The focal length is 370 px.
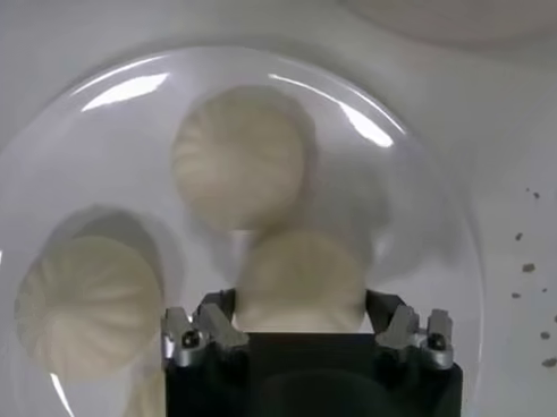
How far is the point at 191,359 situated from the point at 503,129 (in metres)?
0.247

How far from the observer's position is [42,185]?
226mm

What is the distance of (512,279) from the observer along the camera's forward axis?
0.249 meters

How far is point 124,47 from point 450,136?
0.230 metres

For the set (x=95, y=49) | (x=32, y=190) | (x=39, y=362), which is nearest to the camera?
(x=39, y=362)

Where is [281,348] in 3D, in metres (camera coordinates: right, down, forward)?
(0.001, 0.059, 0.155)

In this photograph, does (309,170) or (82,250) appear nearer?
(82,250)

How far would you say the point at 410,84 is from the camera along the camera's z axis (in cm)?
25.4

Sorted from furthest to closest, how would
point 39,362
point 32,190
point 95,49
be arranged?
point 95,49 > point 32,190 > point 39,362

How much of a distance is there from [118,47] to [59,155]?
0.275 ft

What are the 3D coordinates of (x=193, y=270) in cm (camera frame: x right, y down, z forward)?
(-5.5, 4.0, 24.1)

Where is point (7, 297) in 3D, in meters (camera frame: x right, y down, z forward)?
(-0.166, 0.054, 0.227)

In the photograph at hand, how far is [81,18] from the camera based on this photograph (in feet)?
0.827

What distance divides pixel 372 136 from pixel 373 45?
71 mm

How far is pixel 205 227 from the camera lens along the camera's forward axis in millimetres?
242

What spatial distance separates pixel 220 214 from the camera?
0.225 meters

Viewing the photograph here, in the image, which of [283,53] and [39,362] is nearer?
[39,362]

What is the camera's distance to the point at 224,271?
0.242m

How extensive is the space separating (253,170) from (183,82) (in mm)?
71

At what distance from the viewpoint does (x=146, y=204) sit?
240 millimetres

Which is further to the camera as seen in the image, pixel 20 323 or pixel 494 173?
pixel 494 173

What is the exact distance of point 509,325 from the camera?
24.8 cm
